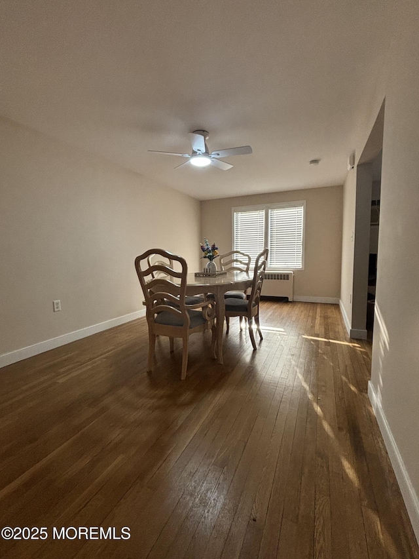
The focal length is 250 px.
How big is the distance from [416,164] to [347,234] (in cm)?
306

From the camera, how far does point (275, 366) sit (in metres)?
2.37

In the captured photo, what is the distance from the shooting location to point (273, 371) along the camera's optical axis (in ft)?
7.49

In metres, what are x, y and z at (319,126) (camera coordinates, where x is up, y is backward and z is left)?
(1.57, -2.59, -1.13)

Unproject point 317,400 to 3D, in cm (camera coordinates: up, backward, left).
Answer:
(-87, -181, -77)

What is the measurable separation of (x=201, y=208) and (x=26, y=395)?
522 cm

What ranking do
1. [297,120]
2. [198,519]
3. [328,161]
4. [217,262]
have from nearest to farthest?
[198,519], [297,120], [328,161], [217,262]

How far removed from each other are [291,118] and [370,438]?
2.65 m

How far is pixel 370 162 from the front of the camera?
2758mm

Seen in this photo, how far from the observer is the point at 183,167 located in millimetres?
3818

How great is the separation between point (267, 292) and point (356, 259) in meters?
2.68

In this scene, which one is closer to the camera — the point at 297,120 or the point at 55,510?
the point at 55,510

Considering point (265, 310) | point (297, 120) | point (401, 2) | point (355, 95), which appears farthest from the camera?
point (265, 310)

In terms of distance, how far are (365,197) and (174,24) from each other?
251 cm

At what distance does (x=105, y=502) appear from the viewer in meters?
1.08

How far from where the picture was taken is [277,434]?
1488 millimetres

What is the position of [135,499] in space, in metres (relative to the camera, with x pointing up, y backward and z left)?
(-0.95, -1.09, 0.32)

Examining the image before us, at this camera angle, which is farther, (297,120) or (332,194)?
(332,194)

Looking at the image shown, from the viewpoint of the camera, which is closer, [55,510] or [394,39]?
[55,510]

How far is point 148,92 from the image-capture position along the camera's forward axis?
202cm

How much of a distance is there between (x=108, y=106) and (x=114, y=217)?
5.50ft

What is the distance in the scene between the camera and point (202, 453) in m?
1.35

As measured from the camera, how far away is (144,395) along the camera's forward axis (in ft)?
6.27
